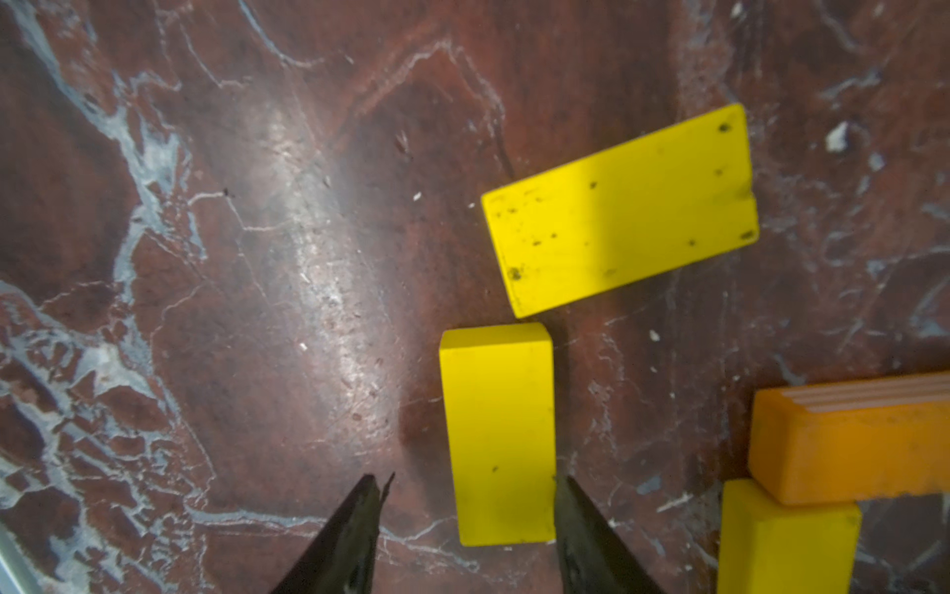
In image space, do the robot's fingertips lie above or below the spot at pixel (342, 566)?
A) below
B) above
B) above
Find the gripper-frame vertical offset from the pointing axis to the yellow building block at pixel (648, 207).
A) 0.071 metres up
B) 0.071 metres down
A) 0.071 metres up
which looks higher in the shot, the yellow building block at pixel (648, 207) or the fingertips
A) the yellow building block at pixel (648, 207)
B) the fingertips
A) the yellow building block at pixel (648, 207)
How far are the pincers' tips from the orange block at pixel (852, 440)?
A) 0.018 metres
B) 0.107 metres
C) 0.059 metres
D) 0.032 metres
B) 0.107 metres
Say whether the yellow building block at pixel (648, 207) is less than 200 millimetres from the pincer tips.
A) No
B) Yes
B) Yes
